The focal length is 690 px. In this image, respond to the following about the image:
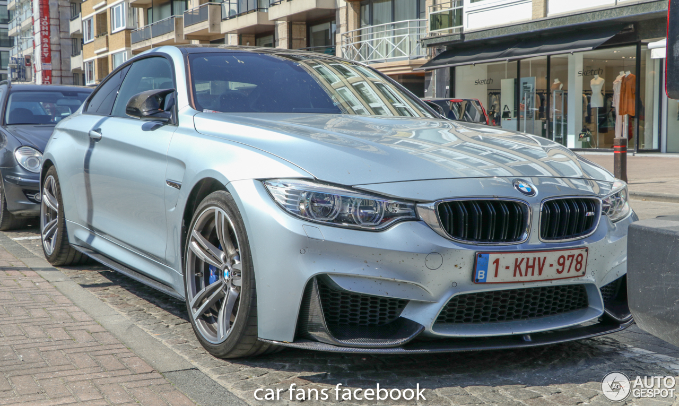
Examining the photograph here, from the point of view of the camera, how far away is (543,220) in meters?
2.87

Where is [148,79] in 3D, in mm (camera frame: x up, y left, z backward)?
(814, 1259, -4535)

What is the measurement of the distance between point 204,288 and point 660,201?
8659mm

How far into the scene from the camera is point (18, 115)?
7977 millimetres

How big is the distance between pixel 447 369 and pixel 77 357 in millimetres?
1728

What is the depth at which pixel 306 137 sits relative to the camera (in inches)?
121

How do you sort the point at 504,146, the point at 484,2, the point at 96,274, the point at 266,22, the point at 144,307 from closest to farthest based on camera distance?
1. the point at 504,146
2. the point at 144,307
3. the point at 96,274
4. the point at 484,2
5. the point at 266,22

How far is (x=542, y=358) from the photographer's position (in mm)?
3225

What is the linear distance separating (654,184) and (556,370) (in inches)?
382

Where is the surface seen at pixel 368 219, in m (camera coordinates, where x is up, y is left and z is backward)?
(-0.06, -0.11, -2.71)

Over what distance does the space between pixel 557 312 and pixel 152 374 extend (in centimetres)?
178

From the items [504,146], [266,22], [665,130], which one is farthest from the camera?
[266,22]

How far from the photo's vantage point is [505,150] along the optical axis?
129 inches

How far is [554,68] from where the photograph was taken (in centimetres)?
2133

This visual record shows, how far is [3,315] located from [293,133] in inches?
86.4

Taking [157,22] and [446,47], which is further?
[157,22]

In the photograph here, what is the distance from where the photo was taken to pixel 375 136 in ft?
10.7

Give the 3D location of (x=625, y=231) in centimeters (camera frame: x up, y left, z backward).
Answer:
(-13, -131, -316)

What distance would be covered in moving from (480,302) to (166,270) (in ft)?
5.54

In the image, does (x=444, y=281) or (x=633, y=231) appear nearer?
(x=633, y=231)

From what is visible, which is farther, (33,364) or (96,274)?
(96,274)

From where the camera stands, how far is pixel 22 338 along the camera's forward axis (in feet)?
11.7

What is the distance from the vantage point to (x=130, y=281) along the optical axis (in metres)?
5.00
